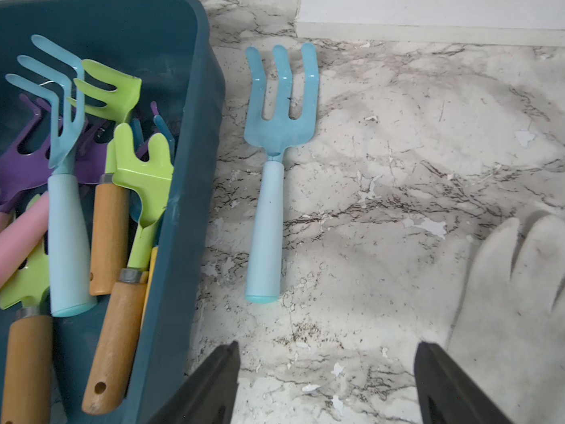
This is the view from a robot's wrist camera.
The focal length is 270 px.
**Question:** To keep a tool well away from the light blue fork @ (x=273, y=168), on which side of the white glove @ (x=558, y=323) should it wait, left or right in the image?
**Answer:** right

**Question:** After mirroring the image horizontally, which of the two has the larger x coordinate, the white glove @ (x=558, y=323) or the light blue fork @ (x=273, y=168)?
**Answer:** the light blue fork

